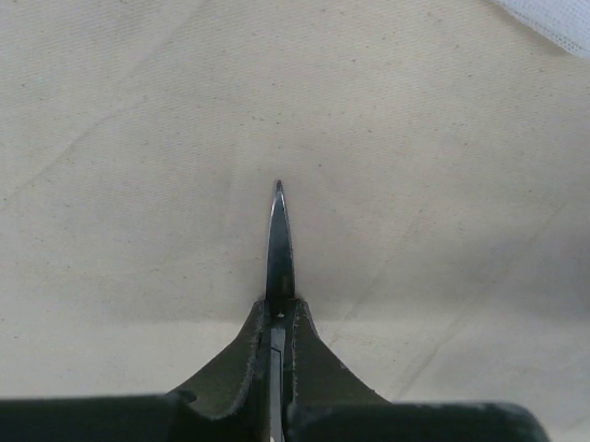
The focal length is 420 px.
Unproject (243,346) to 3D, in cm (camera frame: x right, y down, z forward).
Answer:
(-1.2, 3.0, 9.9)

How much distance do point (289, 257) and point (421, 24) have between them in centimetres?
7.6

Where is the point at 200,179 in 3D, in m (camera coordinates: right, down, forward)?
(-0.028, -0.012, 0.125)

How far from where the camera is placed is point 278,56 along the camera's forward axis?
4.26 inches

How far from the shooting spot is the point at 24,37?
0.108m

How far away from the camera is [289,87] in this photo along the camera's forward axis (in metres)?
0.112

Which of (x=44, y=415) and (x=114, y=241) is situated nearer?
(x=44, y=415)

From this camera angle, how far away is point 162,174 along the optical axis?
4.90 inches

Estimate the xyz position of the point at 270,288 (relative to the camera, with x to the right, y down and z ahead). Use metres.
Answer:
(-0.008, 0.023, 0.141)

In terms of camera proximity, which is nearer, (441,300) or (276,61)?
(276,61)

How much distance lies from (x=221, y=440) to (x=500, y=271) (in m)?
0.119

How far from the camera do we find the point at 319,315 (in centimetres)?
14.8

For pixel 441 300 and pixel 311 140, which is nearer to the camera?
pixel 311 140

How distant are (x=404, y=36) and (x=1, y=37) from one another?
3.96 inches

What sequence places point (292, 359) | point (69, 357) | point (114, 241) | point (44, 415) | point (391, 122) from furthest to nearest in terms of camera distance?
point (69, 357)
point (114, 241)
point (391, 122)
point (292, 359)
point (44, 415)

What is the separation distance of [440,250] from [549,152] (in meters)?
0.042

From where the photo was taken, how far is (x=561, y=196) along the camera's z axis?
12.3 cm

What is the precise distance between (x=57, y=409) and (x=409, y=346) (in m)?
0.138

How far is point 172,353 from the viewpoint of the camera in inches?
6.22

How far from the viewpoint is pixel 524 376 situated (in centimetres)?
15.9

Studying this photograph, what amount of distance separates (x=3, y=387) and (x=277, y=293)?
122 millimetres

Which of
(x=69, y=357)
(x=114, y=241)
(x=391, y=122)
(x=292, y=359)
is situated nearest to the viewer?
(x=292, y=359)

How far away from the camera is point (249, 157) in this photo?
0.122 metres
